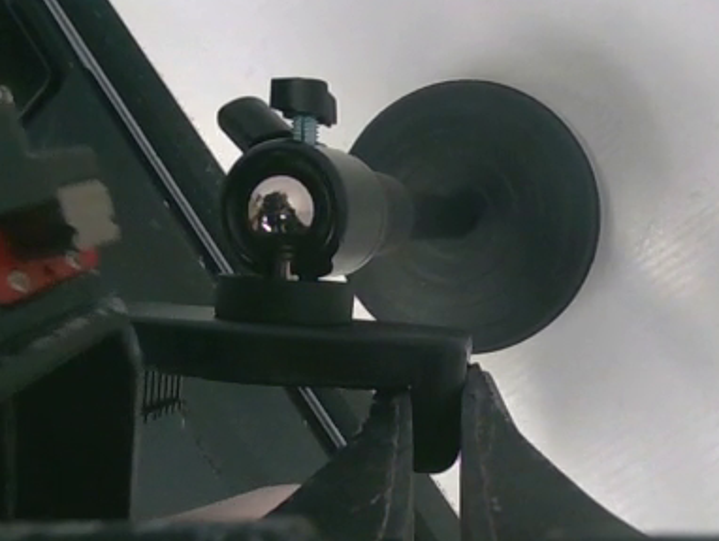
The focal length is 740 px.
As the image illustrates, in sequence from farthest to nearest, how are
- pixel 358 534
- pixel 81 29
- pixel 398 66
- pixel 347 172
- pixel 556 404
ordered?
pixel 81 29, pixel 398 66, pixel 556 404, pixel 347 172, pixel 358 534

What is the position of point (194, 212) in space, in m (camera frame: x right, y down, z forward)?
(-0.087, -0.031, 0.409)

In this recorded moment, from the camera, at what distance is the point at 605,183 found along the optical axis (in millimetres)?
311

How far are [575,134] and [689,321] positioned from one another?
0.095 m

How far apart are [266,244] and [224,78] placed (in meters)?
0.261

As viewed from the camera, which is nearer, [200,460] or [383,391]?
[383,391]

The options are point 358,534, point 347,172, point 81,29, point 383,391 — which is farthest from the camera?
point 81,29

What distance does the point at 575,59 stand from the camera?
1.040ft

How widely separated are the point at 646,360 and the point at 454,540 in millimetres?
126

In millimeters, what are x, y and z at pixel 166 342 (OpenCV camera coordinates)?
(-35, 13, 141)

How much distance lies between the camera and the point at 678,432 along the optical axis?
295mm

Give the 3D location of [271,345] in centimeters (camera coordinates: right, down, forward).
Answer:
(-1.6, 1.4, 14.0)

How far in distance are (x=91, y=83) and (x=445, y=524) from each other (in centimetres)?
31.0

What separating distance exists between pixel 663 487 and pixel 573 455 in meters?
0.040

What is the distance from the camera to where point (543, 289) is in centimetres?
29.5

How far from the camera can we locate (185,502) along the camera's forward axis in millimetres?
403

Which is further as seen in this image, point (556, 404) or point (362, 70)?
point (362, 70)

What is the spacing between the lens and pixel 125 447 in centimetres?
9.9

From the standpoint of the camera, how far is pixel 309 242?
0.532 feet

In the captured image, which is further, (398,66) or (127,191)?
(127,191)

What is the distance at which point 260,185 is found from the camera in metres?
0.165

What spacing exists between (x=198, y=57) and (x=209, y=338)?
300 millimetres

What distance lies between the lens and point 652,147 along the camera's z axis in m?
0.302
